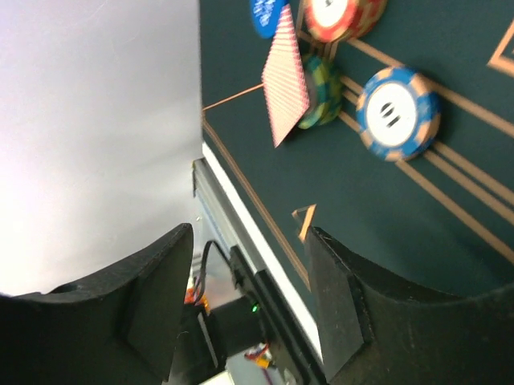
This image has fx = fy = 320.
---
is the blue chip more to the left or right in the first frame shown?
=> Right
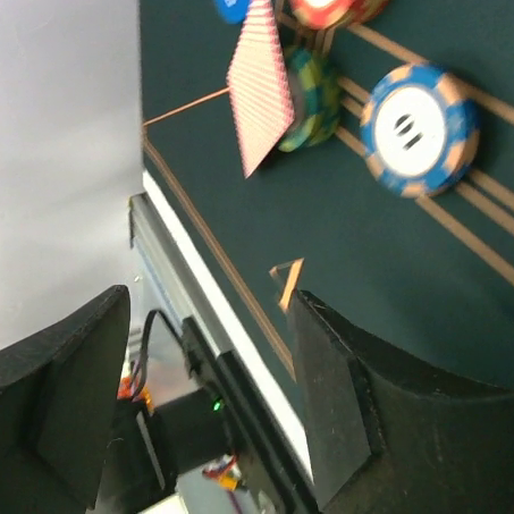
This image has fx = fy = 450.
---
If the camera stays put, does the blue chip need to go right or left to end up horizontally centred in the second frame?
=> Left
